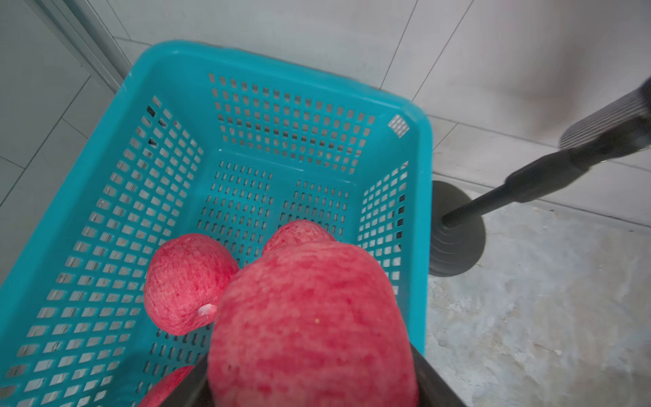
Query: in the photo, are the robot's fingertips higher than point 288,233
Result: No.
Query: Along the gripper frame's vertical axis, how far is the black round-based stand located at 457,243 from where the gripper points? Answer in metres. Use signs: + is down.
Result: 0.06
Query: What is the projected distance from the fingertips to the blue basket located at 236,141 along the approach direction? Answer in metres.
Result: 0.22
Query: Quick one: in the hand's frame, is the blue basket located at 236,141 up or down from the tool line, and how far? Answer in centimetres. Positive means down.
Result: -4
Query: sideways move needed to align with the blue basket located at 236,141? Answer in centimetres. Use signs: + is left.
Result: 10
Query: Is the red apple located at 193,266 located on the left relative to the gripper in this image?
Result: Yes.
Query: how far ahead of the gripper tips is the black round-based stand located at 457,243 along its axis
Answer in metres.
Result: 0.16
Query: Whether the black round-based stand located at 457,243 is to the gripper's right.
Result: Yes.
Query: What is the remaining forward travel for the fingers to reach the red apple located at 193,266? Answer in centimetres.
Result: 8
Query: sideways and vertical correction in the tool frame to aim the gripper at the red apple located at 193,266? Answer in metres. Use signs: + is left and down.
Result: [0.10, 0.03]
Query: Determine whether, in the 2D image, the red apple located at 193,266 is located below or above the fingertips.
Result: Above.
